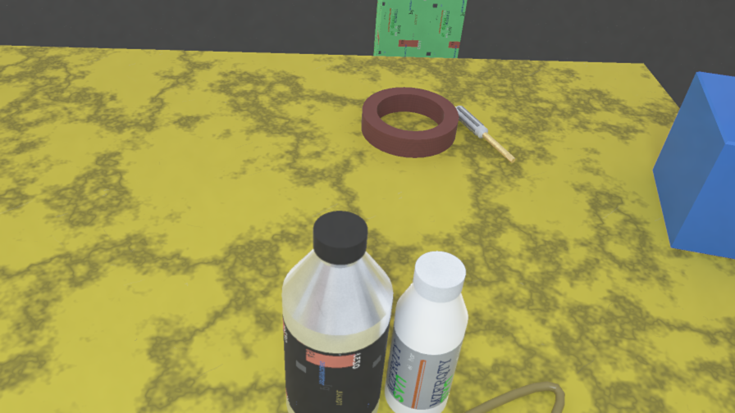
[request] Please report the distance between the lens and the bottle seen at 335,321. I need it in centimeters.
[reply] 35 centimetres.
[request] Estimate, in the real 3D scene, the distance from the point at 165,337 to the screwdriver seen at 481,131. I need it in centimeters.
[reply] Approximately 40 centimetres.
[request] Tell me if the point at 340,79 is beyond 50 centimetres from the camera.
[reply] Yes
[request] How much deeper does the point at 380,124 sit in the image than the point at 441,284, in centimeters?
[reply] I'd say 32 centimetres.
[request] How far is the screwdriver seen at 481,131 from where the picture was taken, in centimeters?
[reply] That's 71 centimetres.
[request] the depth at the point at 39,138, in centimeters?
[reply] The depth is 66 centimetres.
[request] For this image, determine the depth of the point at 289,156. I need it in centimeters.
[reply] 67 centimetres.
[request] Taking depth into account, what's the distance between the bottle seen at 335,321 and the point at 226,220, in centimeters?
[reply] Close to 27 centimetres.
